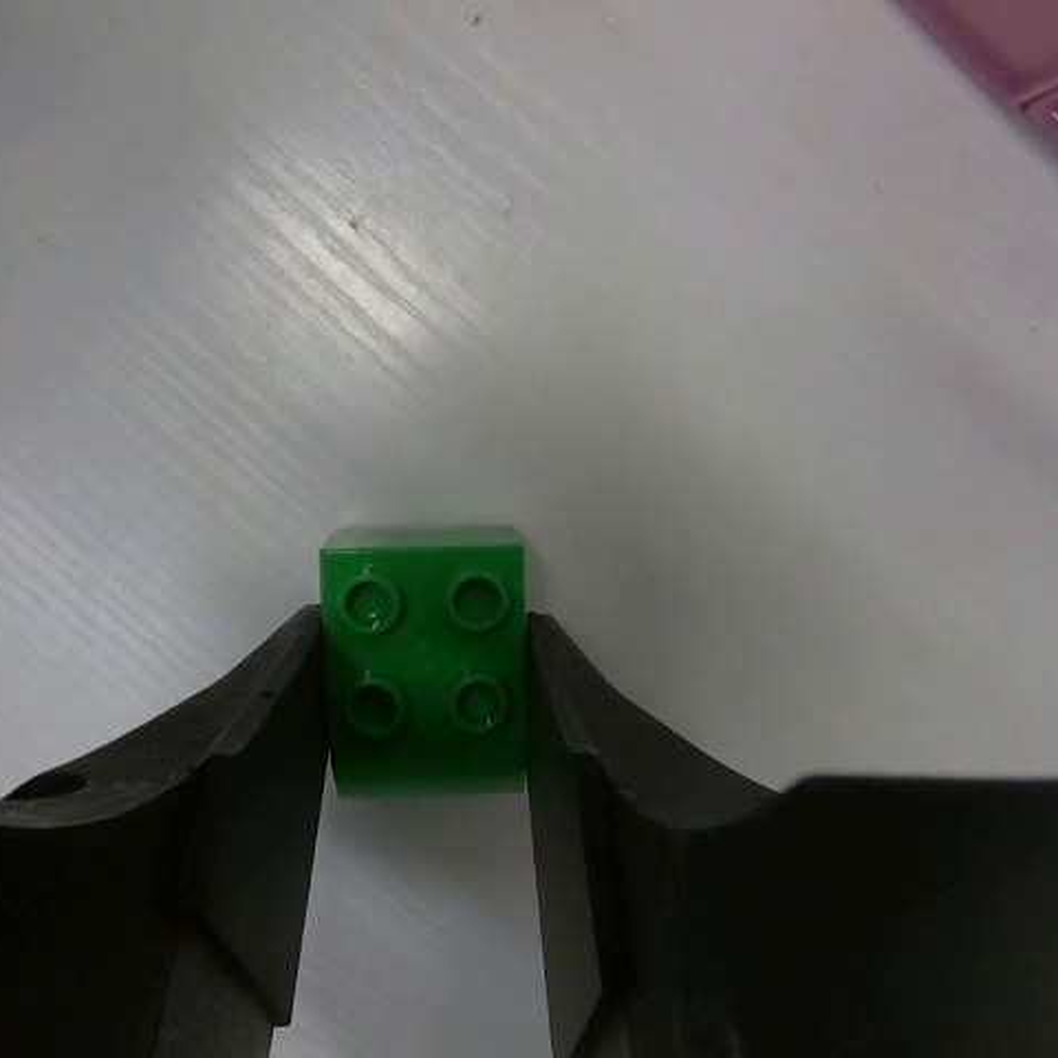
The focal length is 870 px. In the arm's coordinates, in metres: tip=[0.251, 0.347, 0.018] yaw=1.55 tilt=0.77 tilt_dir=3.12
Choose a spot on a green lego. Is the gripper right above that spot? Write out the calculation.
Green lego: at (422, 605)
Where the gripper would land: (428, 633)
Offset right in the picture ~ 0.000 m
Offset up in the picture ~ 0.008 m
Picture right, in the arm's axes = (cos(yaw), sin(yaw)) = (cos(1.55), sin(1.55)) = (0.021, 1.000)
Picture up, in the arm's axes = (-sin(yaw), cos(yaw)) = (-1.000, 0.021)
Move = offset right * picture right + offset up * picture up = 0.000 * (0.021, 1.000) + 0.008 * (-1.000, 0.021) = (-0.008, 0.000) m
New position = tip + move = (0.251, 0.347) + (-0.008, 0.000) = (0.243, 0.347) m
Length of the move = sqrt((-0.008)**2 + 0.000**2) = 0.008 m
Lined up (within 0.02 m)? 0.008 < 0.02, so yes
